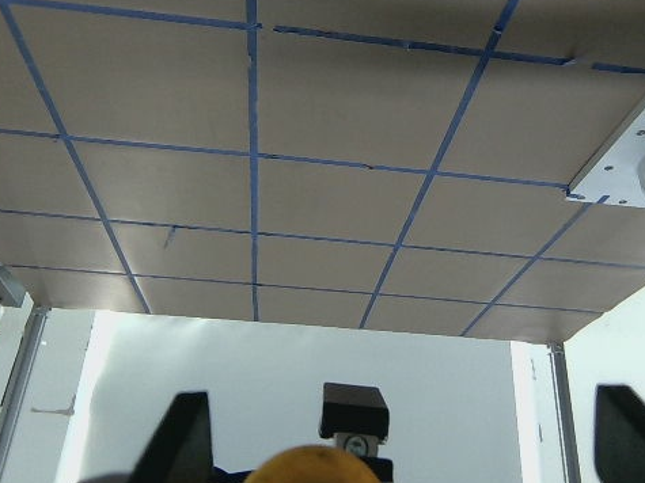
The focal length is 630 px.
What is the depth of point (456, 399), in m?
1.84
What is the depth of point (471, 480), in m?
1.76
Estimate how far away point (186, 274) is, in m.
1.21
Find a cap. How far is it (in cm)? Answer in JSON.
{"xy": [315, 474], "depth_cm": 23.2}
